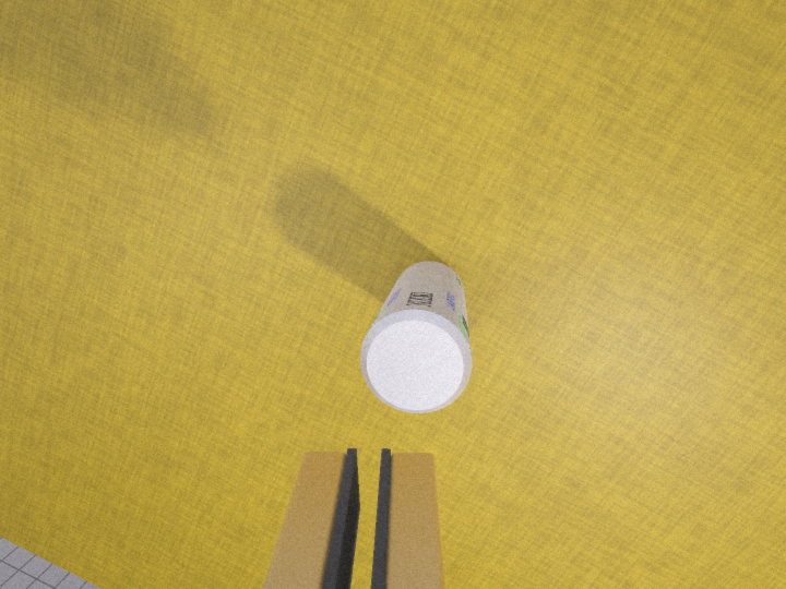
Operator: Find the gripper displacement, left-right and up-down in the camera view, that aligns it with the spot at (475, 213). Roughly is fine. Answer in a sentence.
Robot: It needs 2 inches to the right and 1 inch up.
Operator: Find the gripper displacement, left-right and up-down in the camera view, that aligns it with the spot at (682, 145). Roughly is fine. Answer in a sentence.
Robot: It needs 7 inches to the right and 3 inches up.
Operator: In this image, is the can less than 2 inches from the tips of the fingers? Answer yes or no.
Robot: No.
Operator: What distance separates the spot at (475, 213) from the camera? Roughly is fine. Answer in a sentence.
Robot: It's 12 inches away.
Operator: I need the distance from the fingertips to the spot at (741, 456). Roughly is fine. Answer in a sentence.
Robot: The spot at (741, 456) is 14 inches away.
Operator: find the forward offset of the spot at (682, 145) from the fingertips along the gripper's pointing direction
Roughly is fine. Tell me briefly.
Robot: 8 inches forward.
